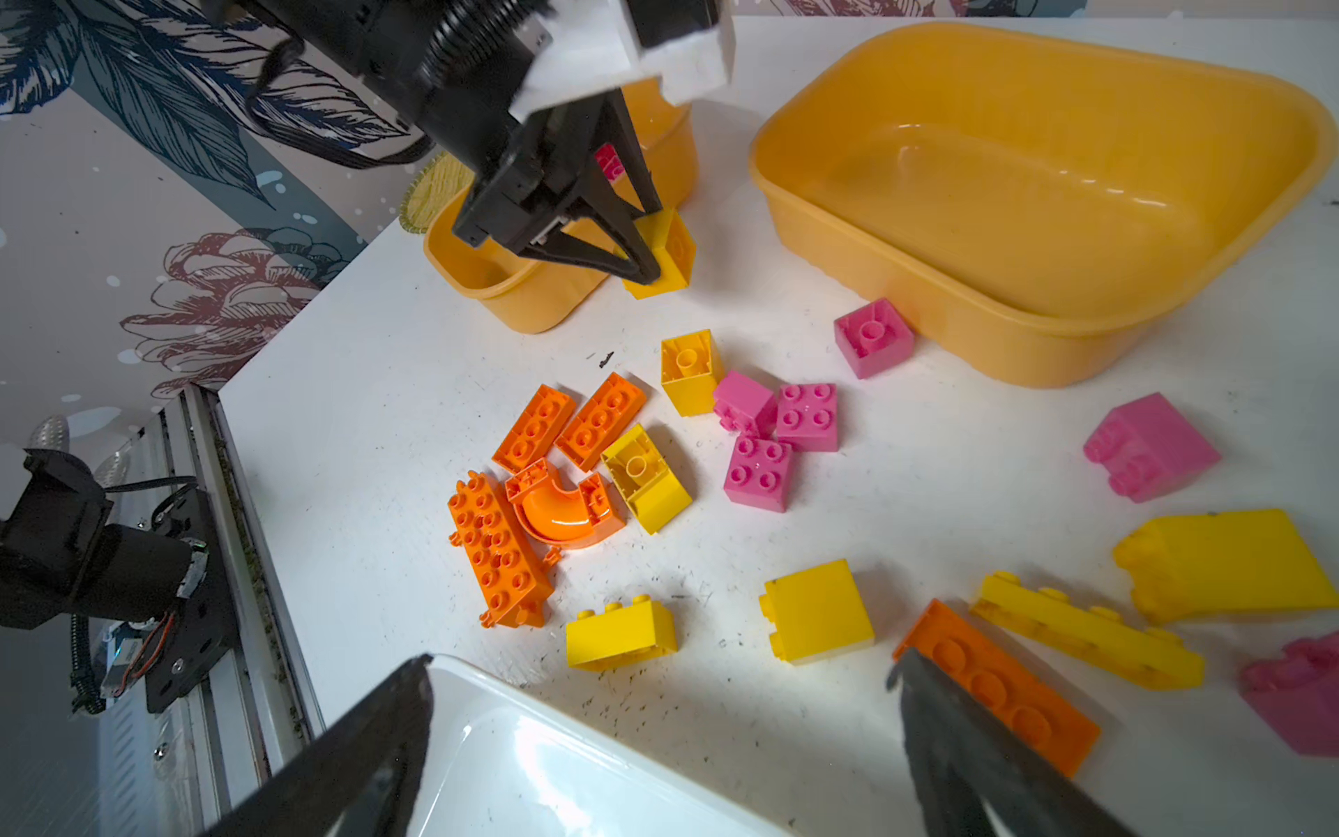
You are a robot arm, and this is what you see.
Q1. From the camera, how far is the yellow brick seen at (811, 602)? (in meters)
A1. Approx. 0.206 meters.

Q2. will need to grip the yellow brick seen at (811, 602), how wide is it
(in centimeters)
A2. Approx. 3.8 centimeters.

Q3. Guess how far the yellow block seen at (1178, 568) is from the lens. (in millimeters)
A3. Approx. 170 millimeters.

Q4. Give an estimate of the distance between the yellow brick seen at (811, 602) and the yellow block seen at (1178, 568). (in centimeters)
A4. Approx. 13.0 centimeters.

